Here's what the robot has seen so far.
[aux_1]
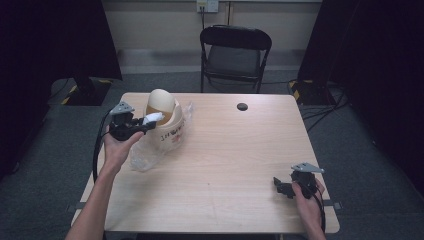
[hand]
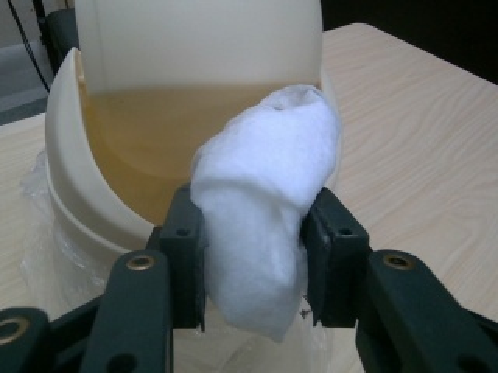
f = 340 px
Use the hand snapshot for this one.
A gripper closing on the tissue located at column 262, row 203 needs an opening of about three centimetres.
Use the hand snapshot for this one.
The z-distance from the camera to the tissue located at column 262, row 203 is eight centimetres.
